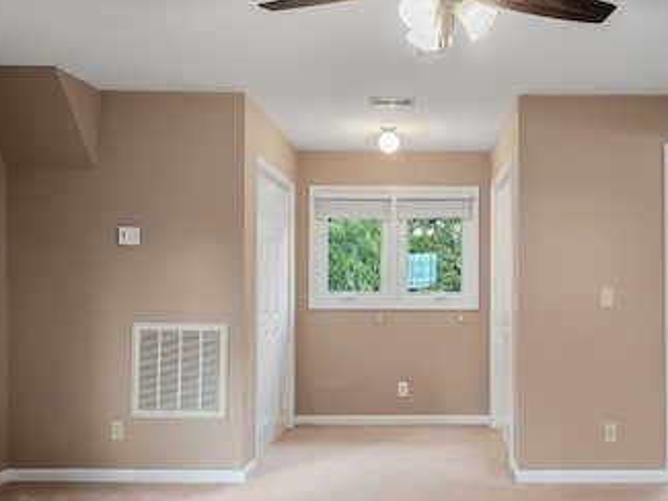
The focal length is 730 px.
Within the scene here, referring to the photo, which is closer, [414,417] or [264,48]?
[264,48]

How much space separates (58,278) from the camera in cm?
477

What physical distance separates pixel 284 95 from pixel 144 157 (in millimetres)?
950

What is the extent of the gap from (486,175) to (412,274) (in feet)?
3.57

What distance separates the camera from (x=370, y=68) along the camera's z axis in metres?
4.00

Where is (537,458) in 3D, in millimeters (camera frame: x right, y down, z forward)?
(1249, 1281, 4283)

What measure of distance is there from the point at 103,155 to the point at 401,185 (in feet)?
8.48

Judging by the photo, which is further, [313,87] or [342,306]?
[342,306]

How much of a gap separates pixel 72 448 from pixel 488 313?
11.1ft

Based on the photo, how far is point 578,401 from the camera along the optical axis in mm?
4265

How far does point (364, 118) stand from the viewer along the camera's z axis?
5176 millimetres

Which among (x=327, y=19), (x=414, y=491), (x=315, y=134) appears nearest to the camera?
(x=327, y=19)

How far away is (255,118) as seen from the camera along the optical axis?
4.98 metres

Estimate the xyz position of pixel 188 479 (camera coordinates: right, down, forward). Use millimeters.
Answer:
(-889, 1424, 4590)

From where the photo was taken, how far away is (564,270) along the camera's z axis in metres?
4.33

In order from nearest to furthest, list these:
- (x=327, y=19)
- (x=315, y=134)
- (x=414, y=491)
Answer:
(x=327, y=19) → (x=414, y=491) → (x=315, y=134)

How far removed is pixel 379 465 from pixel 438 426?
142cm

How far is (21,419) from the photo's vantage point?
4.77 m

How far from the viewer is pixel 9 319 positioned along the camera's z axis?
481 centimetres

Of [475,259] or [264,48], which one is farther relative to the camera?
[475,259]

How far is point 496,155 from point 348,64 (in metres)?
2.22

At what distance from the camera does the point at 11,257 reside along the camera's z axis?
4825 millimetres

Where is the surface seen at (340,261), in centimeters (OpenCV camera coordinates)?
(7, 10, 650)
